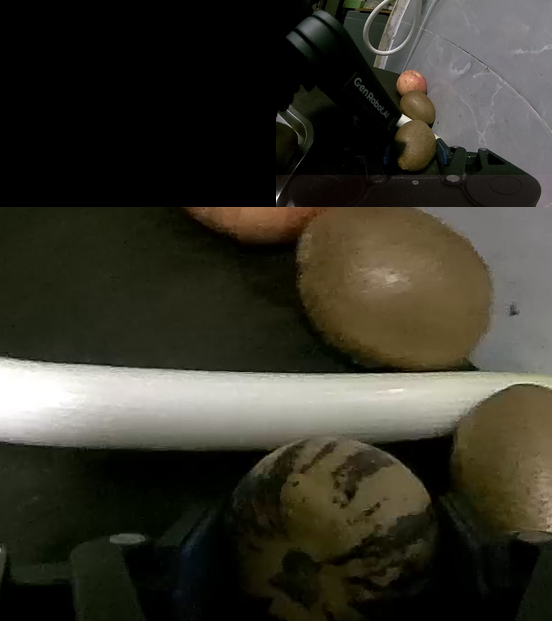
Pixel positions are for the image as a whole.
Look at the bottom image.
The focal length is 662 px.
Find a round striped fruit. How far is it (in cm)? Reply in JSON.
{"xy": [335, 515], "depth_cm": 11.2}
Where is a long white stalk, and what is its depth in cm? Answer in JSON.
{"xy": [54, 390], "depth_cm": 13.0}
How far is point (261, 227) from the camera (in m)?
0.20
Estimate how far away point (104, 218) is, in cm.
20.5
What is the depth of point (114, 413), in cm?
13.5
